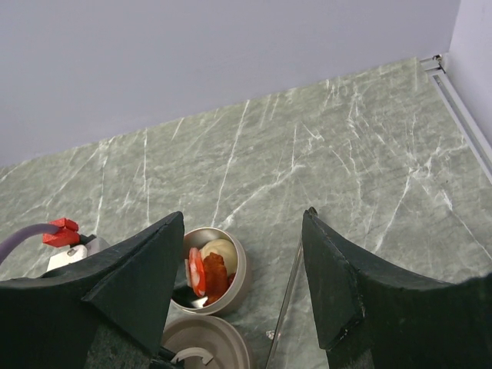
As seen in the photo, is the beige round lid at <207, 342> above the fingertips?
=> No.
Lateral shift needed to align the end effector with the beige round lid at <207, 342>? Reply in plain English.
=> The off-center distance of the beige round lid at <207, 342> from the gripper centerline is 4.3 cm to the left.
